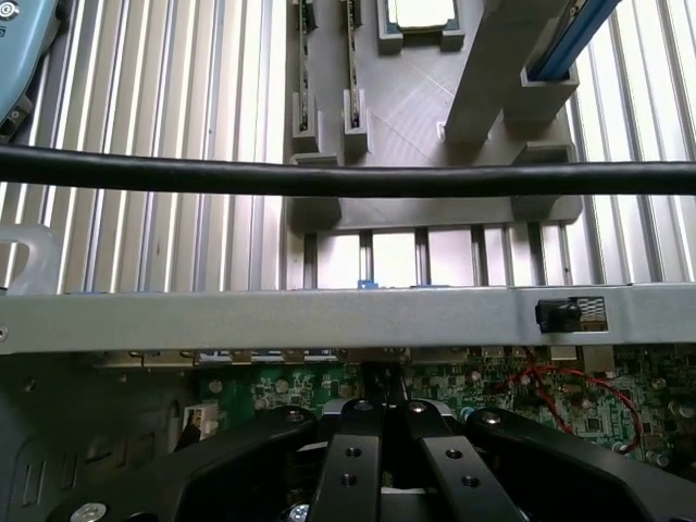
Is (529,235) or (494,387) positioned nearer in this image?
(494,387)

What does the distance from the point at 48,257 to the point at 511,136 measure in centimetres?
29.1

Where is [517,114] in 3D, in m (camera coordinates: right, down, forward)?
(0.121, -0.108, 0.303)

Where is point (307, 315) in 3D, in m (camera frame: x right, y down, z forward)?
(-0.011, 0.014, 0.120)

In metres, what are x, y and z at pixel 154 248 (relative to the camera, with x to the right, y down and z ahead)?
(-0.137, -0.012, 0.303)

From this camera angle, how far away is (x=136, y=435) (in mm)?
210

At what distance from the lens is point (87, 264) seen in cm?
30.1

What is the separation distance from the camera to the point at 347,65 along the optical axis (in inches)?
12.83

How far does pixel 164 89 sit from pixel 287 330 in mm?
293

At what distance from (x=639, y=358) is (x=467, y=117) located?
185 millimetres

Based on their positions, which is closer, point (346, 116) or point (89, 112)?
point (346, 116)

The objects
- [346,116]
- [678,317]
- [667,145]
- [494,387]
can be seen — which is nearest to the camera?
[678,317]

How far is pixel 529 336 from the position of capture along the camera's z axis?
0.120 meters

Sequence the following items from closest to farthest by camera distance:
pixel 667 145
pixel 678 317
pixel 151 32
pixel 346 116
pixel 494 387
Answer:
pixel 678 317, pixel 494 387, pixel 346 116, pixel 667 145, pixel 151 32

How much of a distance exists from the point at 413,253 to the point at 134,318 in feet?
0.688

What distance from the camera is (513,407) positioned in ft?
0.837

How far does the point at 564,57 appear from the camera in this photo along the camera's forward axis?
0.258 meters

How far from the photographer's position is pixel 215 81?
33.3cm

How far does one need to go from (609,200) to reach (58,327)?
1.096 ft

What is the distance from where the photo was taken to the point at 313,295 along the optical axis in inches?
4.77

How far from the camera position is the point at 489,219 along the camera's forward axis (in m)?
0.299

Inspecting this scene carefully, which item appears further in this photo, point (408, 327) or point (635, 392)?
point (635, 392)

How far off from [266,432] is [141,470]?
0.092 ft
